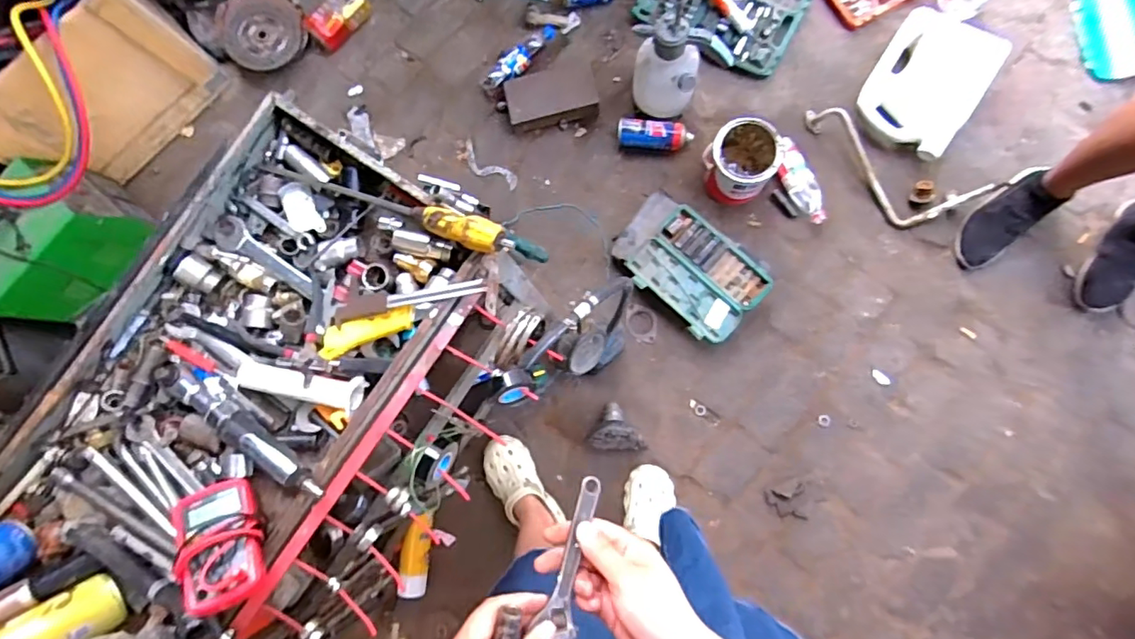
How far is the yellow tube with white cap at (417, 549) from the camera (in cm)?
128.2
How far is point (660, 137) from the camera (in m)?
1.32
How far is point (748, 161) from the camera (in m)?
1.21
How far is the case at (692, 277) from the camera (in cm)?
127.3
